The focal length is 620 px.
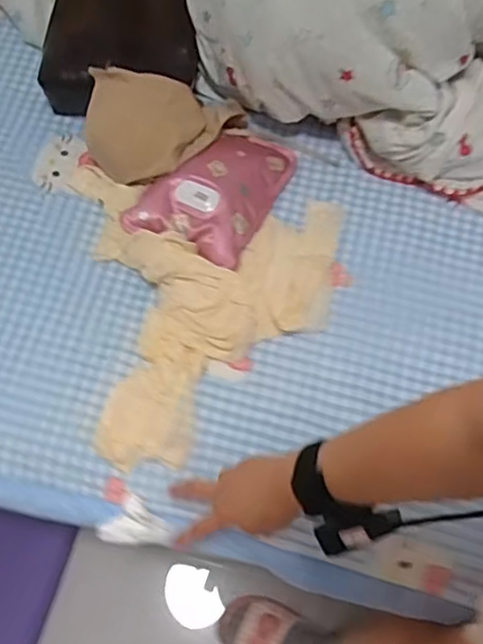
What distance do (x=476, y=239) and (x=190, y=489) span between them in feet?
1.76

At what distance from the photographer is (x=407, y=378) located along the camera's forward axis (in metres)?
0.80

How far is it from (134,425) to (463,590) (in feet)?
1.39

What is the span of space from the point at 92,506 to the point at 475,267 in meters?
0.59

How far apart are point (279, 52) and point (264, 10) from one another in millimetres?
55

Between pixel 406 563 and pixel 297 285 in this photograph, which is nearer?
pixel 406 563

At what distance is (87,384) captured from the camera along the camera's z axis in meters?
0.78

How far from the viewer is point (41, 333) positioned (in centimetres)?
80.7

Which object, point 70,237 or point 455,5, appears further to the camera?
point 70,237

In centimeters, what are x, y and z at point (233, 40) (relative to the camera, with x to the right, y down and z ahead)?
(-1.1, -38.4, 84.8)

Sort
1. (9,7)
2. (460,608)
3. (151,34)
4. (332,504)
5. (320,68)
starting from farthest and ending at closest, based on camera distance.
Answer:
(9,7), (151,34), (320,68), (460,608), (332,504)

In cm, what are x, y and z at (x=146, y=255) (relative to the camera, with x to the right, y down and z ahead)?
(-12.4, -8.5, 79.5)

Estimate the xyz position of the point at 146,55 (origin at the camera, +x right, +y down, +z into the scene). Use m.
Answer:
(-0.133, -0.373, 0.866)

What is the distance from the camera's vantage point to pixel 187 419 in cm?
78.2

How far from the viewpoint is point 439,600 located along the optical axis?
71.9 cm

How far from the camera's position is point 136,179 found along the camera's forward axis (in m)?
0.87

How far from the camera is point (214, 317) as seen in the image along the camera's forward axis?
77.7 cm

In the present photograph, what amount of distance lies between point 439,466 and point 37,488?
1.685 feet

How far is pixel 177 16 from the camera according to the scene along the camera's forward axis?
0.88 meters

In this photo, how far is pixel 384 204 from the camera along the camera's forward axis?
90.7cm

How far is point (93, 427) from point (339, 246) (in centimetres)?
40.9

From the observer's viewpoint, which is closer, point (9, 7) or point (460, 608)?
point (460, 608)

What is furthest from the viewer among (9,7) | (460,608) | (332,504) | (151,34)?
(9,7)
